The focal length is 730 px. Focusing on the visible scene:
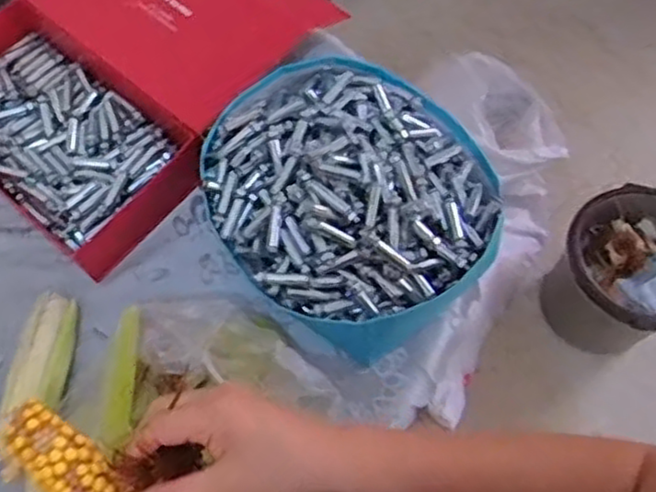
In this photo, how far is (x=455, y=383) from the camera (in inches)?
52.79

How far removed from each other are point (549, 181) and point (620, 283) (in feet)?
1.18

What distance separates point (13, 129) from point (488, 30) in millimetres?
1439

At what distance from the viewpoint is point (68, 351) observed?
72.4cm

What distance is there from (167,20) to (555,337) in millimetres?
1132

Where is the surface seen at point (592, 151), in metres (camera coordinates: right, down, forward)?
(0.658, -0.236, 1.857)

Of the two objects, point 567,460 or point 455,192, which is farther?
point 455,192

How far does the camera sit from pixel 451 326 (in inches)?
30.32

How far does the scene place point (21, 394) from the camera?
0.68 meters

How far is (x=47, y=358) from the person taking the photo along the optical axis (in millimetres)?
704

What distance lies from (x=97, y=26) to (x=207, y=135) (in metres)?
0.20

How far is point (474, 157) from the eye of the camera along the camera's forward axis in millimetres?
761

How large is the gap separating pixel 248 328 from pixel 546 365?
1.08 m

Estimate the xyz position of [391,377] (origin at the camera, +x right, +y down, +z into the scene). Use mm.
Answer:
(64, 134, 742)

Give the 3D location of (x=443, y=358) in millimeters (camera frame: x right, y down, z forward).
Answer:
(120, 117, 764)

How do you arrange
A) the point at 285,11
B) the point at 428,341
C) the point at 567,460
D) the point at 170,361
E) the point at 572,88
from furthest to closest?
the point at 572,88 > the point at 285,11 > the point at 428,341 > the point at 170,361 > the point at 567,460

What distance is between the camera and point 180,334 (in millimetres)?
657

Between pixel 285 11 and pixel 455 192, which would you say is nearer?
pixel 455 192

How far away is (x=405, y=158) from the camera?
716mm

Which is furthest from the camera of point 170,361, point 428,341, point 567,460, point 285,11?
point 285,11

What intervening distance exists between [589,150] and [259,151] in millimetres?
1350

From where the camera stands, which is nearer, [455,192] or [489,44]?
[455,192]

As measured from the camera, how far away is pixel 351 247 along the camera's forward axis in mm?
684
